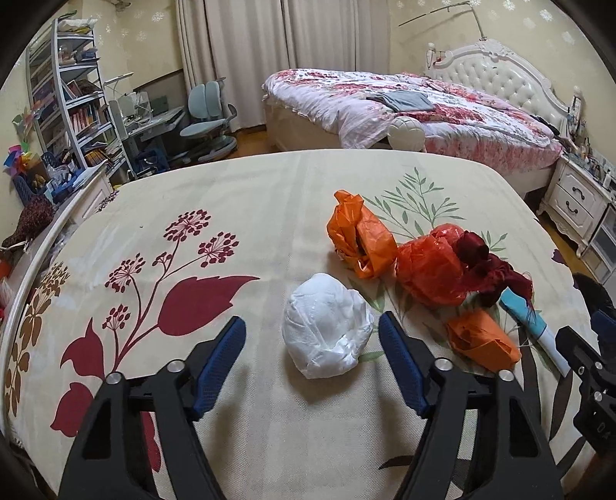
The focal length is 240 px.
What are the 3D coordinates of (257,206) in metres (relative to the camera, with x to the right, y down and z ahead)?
(-0.055, -0.054, 0.240)

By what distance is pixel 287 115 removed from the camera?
112.7cm

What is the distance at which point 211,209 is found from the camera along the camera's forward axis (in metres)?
0.248

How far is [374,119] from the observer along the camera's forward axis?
524 mm

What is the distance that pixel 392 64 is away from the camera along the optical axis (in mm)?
2232

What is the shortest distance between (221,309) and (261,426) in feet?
0.279

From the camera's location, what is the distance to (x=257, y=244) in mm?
199

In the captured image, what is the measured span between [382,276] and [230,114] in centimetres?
257.2

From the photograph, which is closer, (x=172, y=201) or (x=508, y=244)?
(x=508, y=244)

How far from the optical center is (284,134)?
153.2 cm

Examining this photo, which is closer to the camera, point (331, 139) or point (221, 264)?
point (221, 264)

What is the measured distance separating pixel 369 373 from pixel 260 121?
2.909 m

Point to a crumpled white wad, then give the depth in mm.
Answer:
[327,324], 108 mm

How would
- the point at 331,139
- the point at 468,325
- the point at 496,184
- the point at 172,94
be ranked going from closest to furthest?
the point at 468,325, the point at 496,184, the point at 331,139, the point at 172,94

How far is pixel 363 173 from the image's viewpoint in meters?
0.272

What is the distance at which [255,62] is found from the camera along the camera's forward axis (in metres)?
1.855

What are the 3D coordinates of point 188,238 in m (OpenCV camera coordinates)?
(-0.121, -0.021, 0.215)

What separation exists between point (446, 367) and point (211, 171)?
0.369 m
